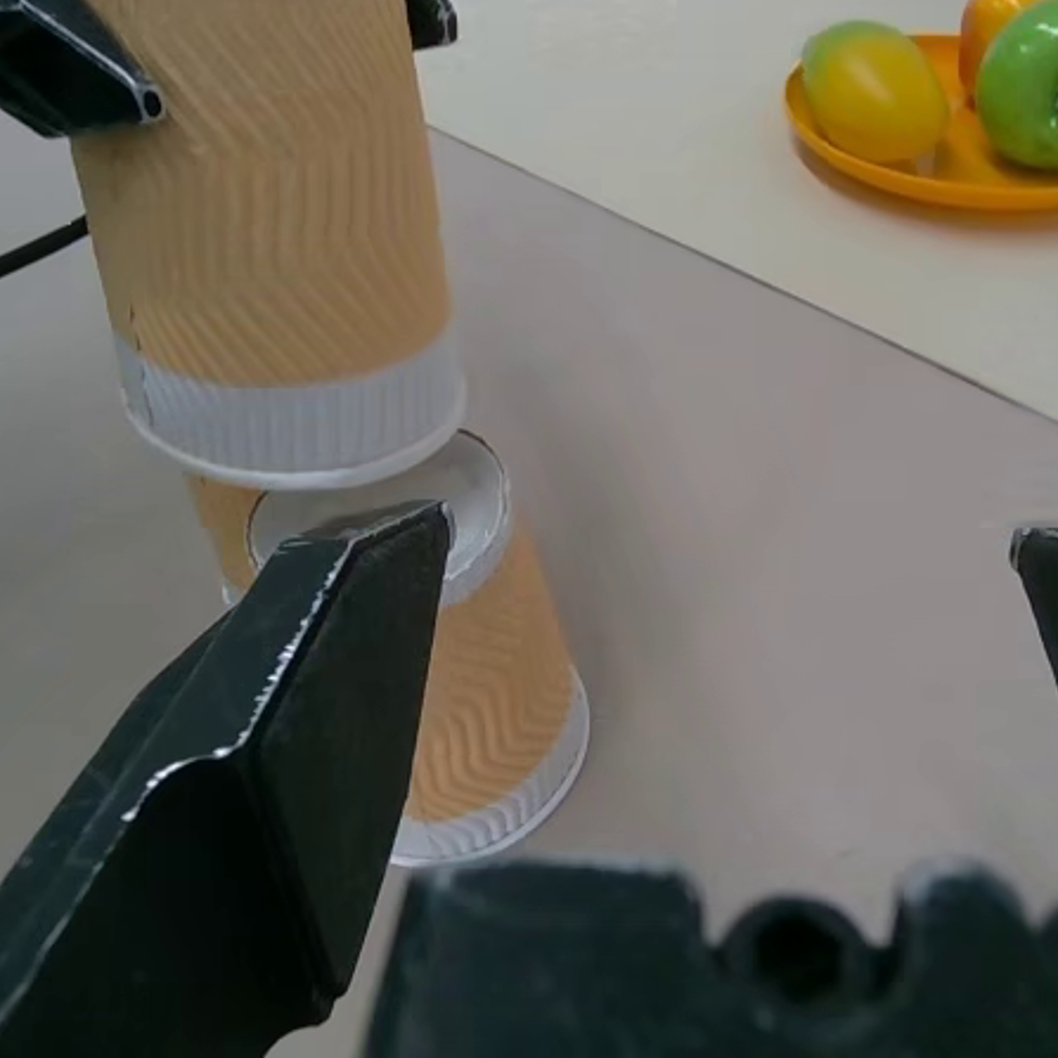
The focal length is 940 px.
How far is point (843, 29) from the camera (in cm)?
47.0
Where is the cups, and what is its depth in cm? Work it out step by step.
Location: (261, 204)
Endpoints: (91, 219), (430, 167)
Size in the image = √((430 − 91)² + (219 − 167)²) = 343 px
Physical size ≈ 5.5 cm
Distance from the camera = focal length × physical size ÷ size in the image = 940 × 5.5 ÷ 343 = 15.1 cm
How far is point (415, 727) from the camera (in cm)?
9.2
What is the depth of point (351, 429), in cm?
16.4
